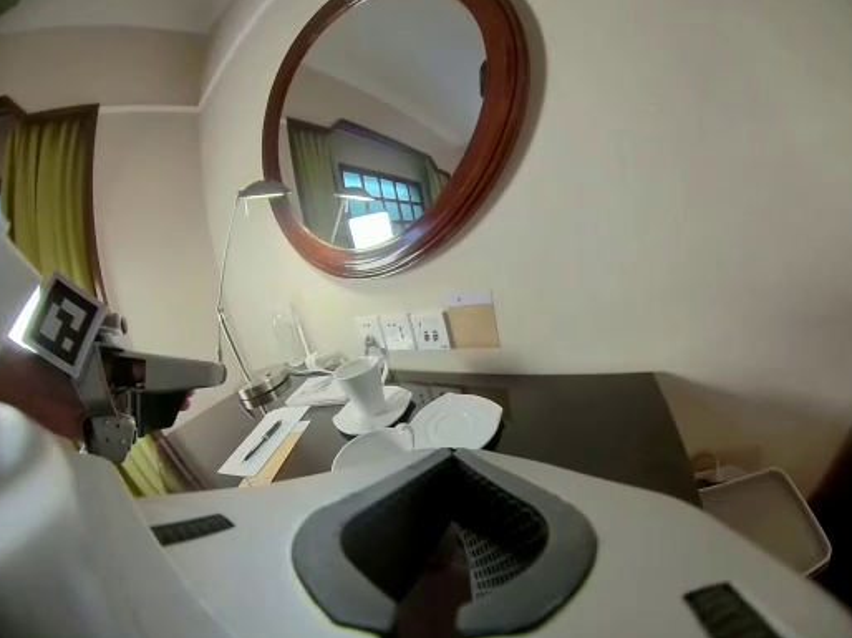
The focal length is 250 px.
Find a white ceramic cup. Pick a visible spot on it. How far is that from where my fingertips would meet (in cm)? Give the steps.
Where the fingertips would meet: at (438, 436), depth ≈ 10.7 cm
White ceramic cup: at (360, 375), depth ≈ 38.9 cm
Forward = object depth - fingertip depth = 38.9 - 10.7 = 28.2 cm
Right of the fingertips ≈ -14.6 cm
Down from the fingertips ≈ 3.9 cm
Distance = sqrt(forward^2 + right^2 + down^2) = sqrt(28.2^2 + (-14.6)^2 + 3.9^2) = 32.0 cm
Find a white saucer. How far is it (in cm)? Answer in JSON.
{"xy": [456, 420], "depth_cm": 37.9}
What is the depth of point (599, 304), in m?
0.386
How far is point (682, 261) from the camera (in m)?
0.305
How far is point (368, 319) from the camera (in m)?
0.619
